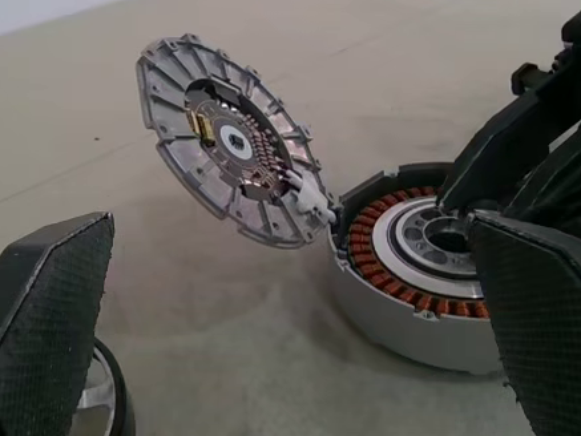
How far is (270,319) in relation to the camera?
0.191 metres

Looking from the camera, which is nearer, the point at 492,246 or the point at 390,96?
the point at 492,246

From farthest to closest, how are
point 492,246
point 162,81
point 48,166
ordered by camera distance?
point 48,166
point 162,81
point 492,246

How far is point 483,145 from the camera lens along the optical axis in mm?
181

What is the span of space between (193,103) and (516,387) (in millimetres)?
121

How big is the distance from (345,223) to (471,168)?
4.7cm

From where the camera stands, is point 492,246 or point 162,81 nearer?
point 492,246

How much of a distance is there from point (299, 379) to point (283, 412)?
0.044ft

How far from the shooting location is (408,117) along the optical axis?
0.320m

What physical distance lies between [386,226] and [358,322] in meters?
0.035

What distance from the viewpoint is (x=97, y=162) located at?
295mm

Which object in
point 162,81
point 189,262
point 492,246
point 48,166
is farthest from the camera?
point 48,166

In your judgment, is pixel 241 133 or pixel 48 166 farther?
pixel 48 166

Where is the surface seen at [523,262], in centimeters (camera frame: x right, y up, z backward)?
(3.7, -0.7, -8.7)

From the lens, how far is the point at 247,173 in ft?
0.554

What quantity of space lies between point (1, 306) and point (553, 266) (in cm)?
7.5

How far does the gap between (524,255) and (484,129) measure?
0.113m

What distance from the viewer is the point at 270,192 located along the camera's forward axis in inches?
6.73

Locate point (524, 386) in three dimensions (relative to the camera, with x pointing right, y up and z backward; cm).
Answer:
(3.7, -2.7, -8.7)

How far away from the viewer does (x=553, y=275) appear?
0.256 ft

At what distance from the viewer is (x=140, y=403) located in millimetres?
165

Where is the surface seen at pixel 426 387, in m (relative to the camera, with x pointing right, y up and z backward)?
(0.041, -0.051, -0.165)

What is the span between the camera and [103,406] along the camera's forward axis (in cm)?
15.8
